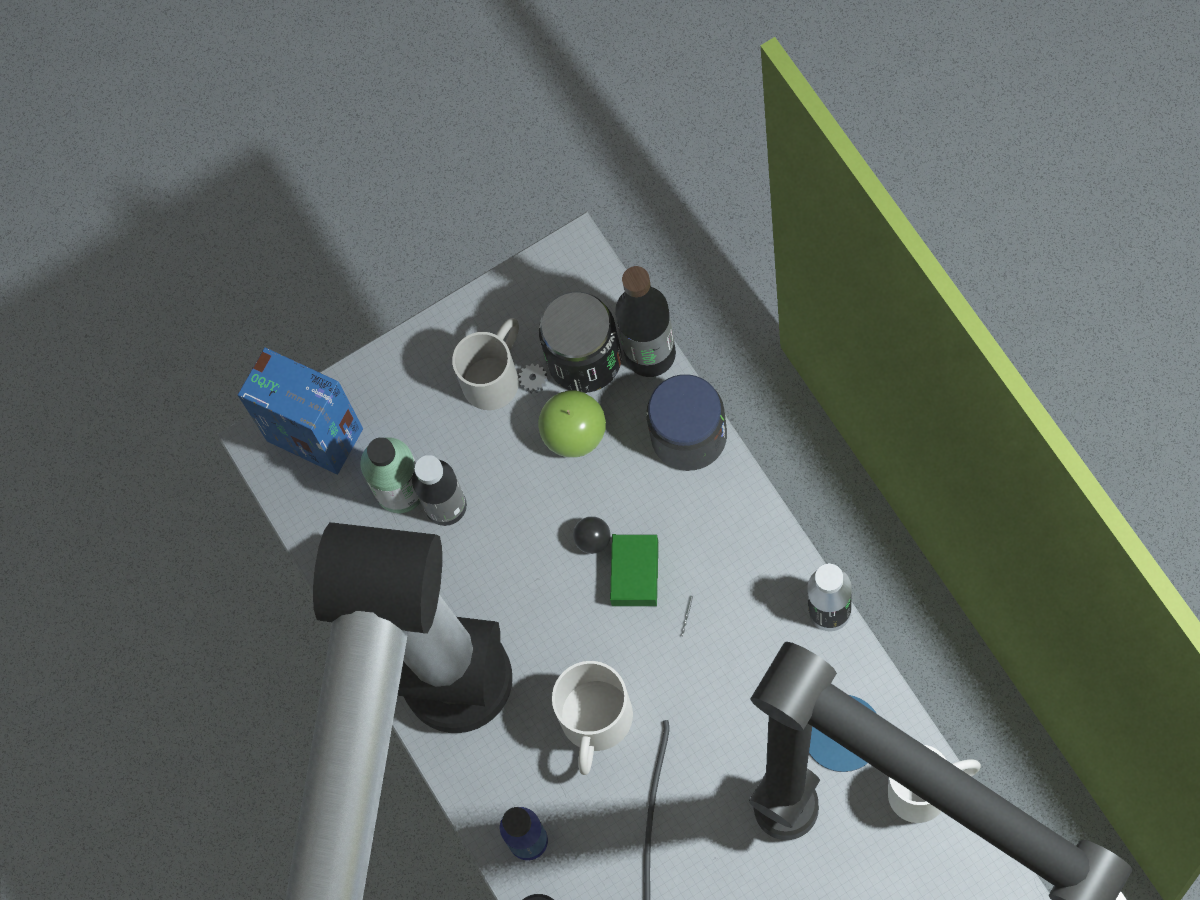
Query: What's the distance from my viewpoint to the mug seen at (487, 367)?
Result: Close to 3.17 metres.
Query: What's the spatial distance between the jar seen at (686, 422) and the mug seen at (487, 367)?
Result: Roughly 0.28 metres in a straight line.
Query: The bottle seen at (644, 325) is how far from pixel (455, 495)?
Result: Roughly 0.29 metres.
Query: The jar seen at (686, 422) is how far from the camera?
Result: Approximately 3.03 metres.
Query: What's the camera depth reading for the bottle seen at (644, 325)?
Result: About 3.01 metres.
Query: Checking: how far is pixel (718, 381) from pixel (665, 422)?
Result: It's about 1.04 metres.
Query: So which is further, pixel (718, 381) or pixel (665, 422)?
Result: Pixel (718, 381) is more distant.
